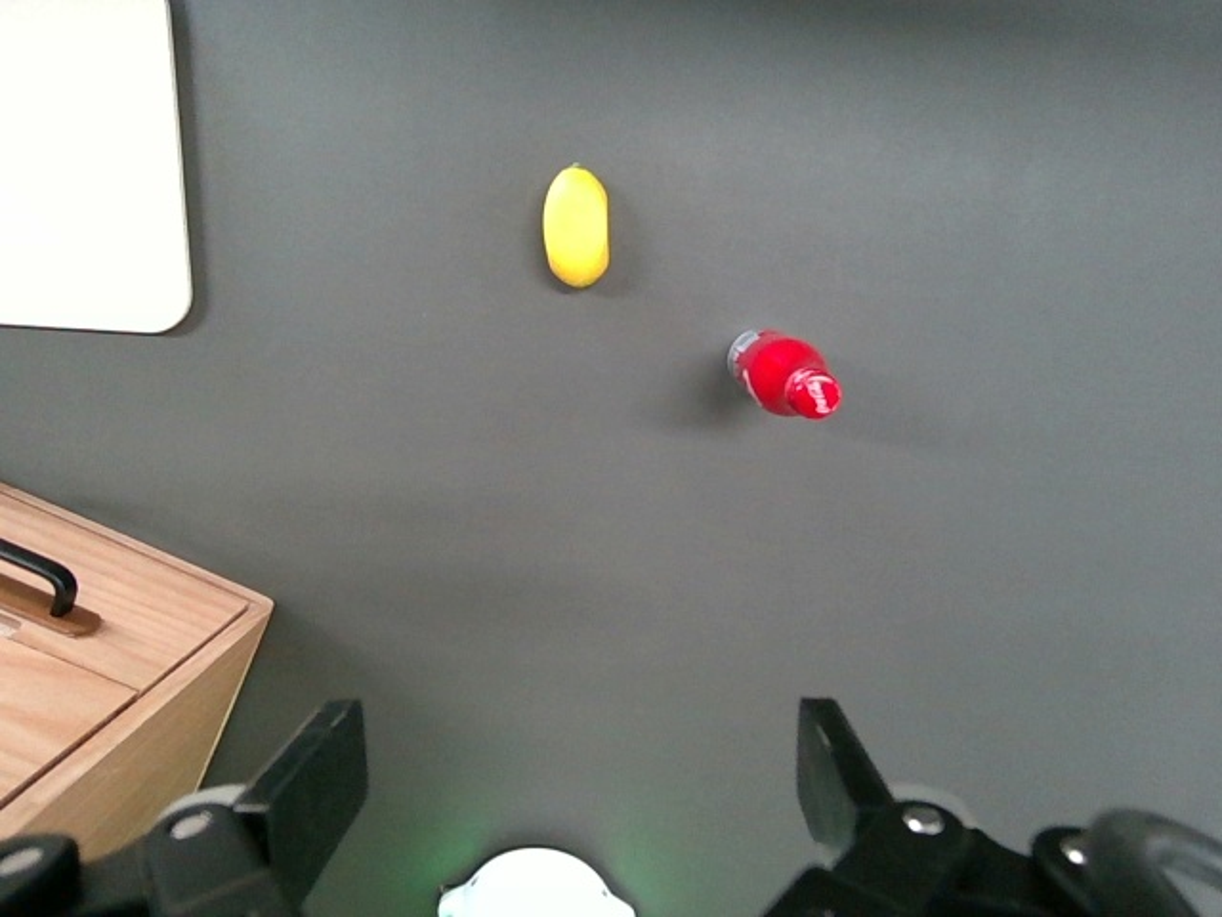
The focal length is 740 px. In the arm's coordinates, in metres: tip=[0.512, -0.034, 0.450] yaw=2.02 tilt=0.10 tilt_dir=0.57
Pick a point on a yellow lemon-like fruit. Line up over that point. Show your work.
Yellow lemon-like fruit: pixel (575, 209)
Spot straight below the gripper: (602, 400)
Error right in the image ~ -0.015 m
Error up in the image ~ 0.144 m
Image right, in the arm's axes = (cos(yaw), sin(yaw)) = (cos(2.02), sin(2.02)) = (-0.434, 0.901)
Image up, in the arm's axes = (-sin(yaw), cos(yaw)) = (-0.901, -0.434)
Move = error right * image right + error up * image up = -0.015 * (-0.434, 0.901) + 0.144 * (-0.901, -0.434) = (-0.123, -0.076) m
New position = tip + move = (0.512, -0.034) + (-0.123, -0.076) = (0.389, -0.110) m
Distance to move = sqrt((-0.123)**2 + (-0.076)**2) = 0.145 m
Lined up before the move (within 0.02 m)? 0.145 >= 0.02, so no
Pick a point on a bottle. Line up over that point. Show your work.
Bottle: pixel (778, 367)
Spot straight below the gripper: (602, 400)
Error right in the image ~ 0.111 m
Error up in the image ~ 0.039 m
Image right, in the arm's axes = (cos(yaw), sin(yaw)) = (cos(2.02), sin(2.02)) = (-0.434, 0.901)
Image up, in the arm's axes = (-sin(yaw), cos(yaw)) = (-0.901, -0.434)
Move = error right * image right + error up * image up = 0.111 * (-0.434, 0.901) + 0.039 * (-0.901, -0.434) = (-0.083, 0.083) m
New position = tip + move = (0.512, -0.034) + (-0.083, 0.083) = (0.429, 0.049) m
Distance to move = sqrt((-0.083)**2 + 0.083**2) = 0.117 m
Lined up before the move (within 0.02 m)? 0.117 >= 0.02, so no
